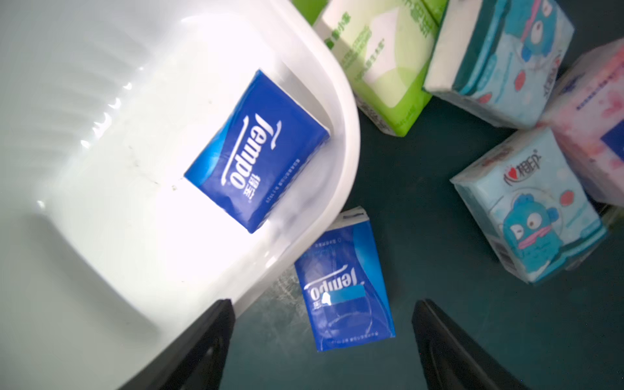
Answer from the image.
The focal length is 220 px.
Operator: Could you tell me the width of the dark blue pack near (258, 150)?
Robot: I'd say 4.2 cm.
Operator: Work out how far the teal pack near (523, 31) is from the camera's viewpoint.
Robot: I'd say 9.9 cm.
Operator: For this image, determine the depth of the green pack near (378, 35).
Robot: Roughly 10.4 cm from the viewpoint.
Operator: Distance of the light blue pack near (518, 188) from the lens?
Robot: Approximately 12.2 cm.
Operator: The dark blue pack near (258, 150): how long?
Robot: About 6.2 cm, I think.
